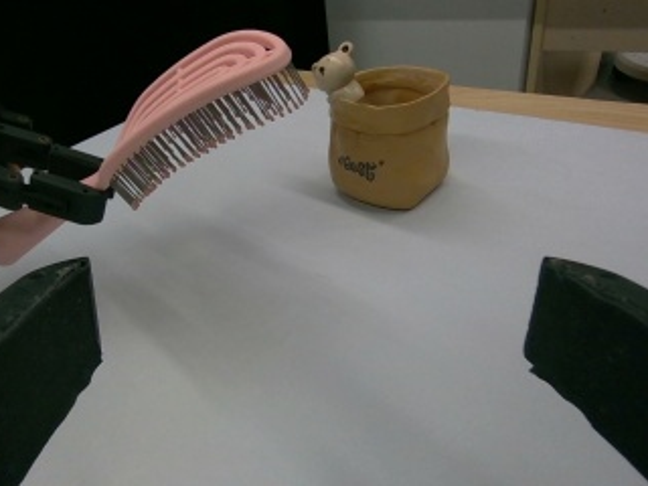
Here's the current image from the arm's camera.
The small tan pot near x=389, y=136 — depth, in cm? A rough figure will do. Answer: Around 27 cm.
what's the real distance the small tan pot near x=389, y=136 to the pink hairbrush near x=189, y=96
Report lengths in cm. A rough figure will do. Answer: Around 13 cm.
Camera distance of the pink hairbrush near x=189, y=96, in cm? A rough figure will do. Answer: Approximately 20 cm.
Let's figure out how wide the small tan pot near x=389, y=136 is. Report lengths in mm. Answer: It's about 75 mm across.
